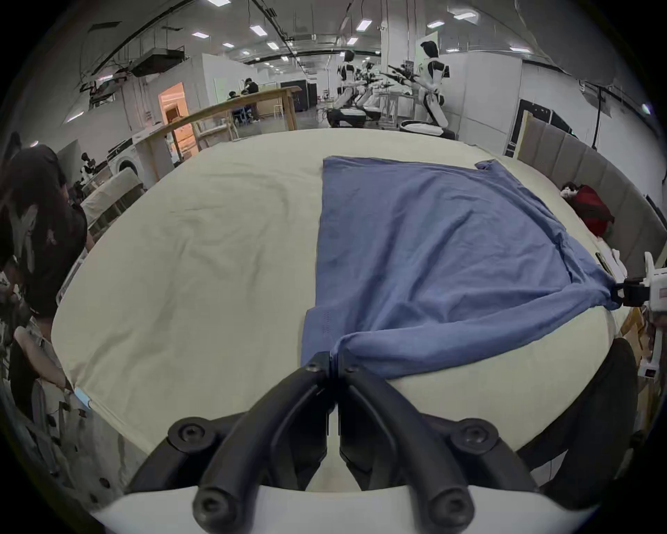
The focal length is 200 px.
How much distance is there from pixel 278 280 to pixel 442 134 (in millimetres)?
2690

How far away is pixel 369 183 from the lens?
0.346 m

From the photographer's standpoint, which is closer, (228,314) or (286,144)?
(228,314)

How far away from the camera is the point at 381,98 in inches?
130.27

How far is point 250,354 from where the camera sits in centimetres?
15.1

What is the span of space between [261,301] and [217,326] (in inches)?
2.06

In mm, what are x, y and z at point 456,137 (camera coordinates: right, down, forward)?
(2044, -2173, 2412)

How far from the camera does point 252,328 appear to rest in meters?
0.167

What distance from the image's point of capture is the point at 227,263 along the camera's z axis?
0.223m

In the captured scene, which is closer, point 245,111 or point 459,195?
point 459,195

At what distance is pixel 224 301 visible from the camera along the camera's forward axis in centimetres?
18.6

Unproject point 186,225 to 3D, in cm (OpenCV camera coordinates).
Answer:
(-27.4, -7.9, 29.5)

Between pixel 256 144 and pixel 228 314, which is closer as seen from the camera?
pixel 228 314

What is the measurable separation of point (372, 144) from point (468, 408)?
733 mm

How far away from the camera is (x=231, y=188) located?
0.381 metres

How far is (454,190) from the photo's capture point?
13.25 inches

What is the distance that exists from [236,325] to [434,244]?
24.4 centimetres

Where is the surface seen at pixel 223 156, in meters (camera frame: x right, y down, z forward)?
(-0.444, -0.448, 0.634)

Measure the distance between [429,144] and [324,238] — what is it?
753 millimetres

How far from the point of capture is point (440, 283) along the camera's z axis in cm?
19.7

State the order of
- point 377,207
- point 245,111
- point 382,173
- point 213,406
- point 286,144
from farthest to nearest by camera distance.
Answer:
1. point 245,111
2. point 286,144
3. point 382,173
4. point 377,207
5. point 213,406

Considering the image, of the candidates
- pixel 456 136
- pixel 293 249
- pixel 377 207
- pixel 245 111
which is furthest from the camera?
pixel 245 111

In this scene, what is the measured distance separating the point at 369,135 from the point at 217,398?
918mm
